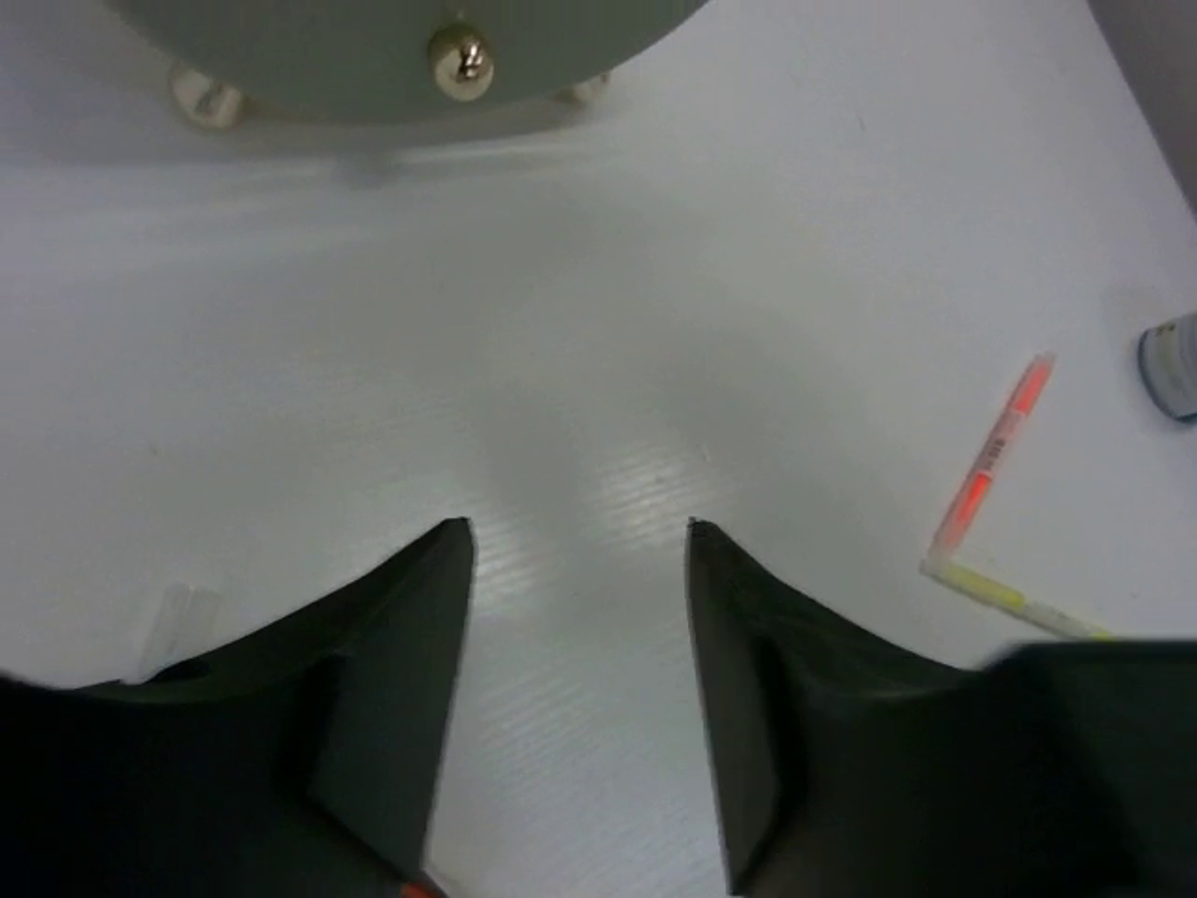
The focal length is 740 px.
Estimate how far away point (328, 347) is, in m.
0.270
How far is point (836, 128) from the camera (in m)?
0.403
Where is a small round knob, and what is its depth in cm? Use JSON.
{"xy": [459, 55], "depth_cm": 24.4}
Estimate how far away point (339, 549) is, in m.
0.253
